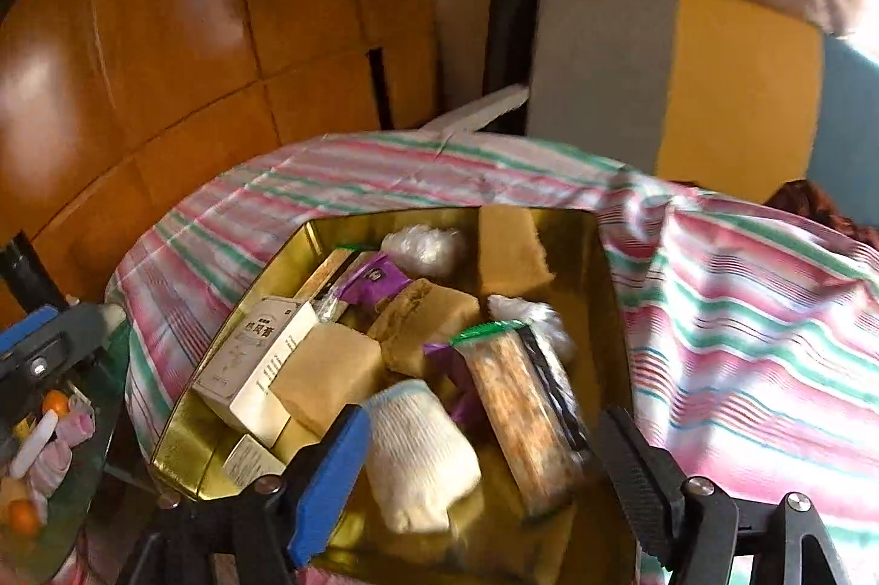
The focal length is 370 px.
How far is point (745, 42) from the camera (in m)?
0.52
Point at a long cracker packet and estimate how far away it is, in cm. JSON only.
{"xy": [527, 418], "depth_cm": 18.0}
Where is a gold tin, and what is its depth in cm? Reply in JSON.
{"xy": [597, 273], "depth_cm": 26.7}
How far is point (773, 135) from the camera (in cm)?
58.8
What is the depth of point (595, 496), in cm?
18.0
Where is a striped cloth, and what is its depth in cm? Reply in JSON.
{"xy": [788, 346], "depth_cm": 22.5}
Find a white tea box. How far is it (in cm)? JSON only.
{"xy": [255, 364], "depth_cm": 19.6}
